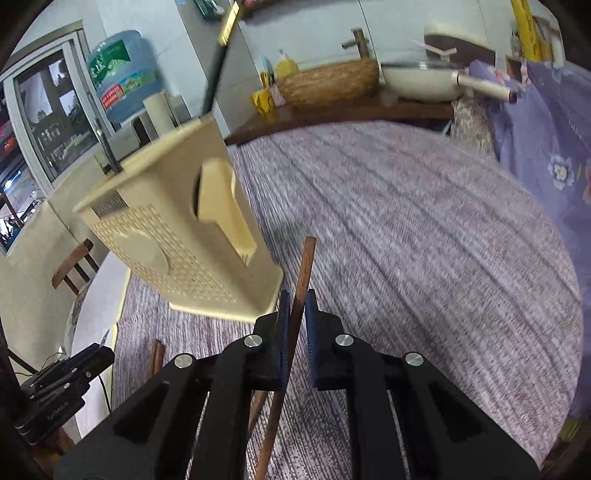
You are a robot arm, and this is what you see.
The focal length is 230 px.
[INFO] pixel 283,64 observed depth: 81.6 centimetres
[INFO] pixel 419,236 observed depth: 19.8 centimetres
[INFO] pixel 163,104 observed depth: 56.2 centimetres
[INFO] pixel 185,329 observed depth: 19.7 centimetres
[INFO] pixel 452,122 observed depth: 47.9 centimetres
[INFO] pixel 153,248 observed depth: 12.8 centimetres
